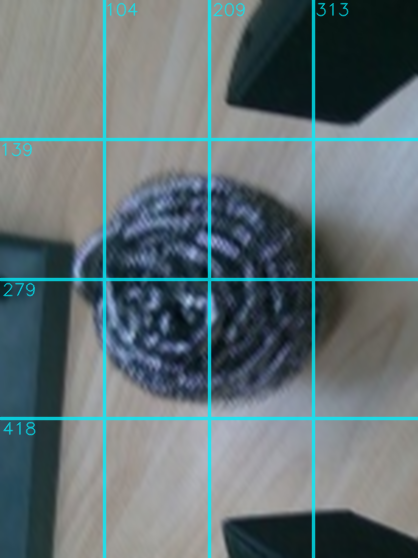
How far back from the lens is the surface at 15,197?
The surface at 15,197 sits about 26.1 cm away.
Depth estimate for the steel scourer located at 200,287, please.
About 13.1 cm.
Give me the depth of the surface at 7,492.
23.1 cm, roughly.
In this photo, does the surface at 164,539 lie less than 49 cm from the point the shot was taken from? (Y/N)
Y
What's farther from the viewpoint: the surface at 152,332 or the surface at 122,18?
The surface at 122,18 is the more distant one.
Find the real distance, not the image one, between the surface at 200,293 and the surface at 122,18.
I get 13.5 cm.
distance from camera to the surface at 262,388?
The surface at 262,388 sits about 13.8 cm away.
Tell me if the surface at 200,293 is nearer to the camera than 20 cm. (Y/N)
Y
